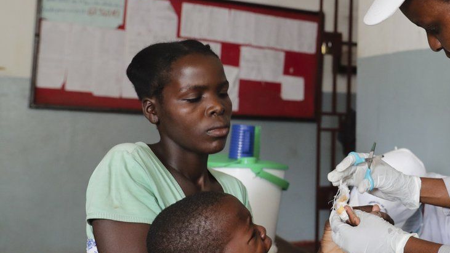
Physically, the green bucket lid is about 0.28 m in length.
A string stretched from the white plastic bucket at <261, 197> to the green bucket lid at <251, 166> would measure 0.11 m.
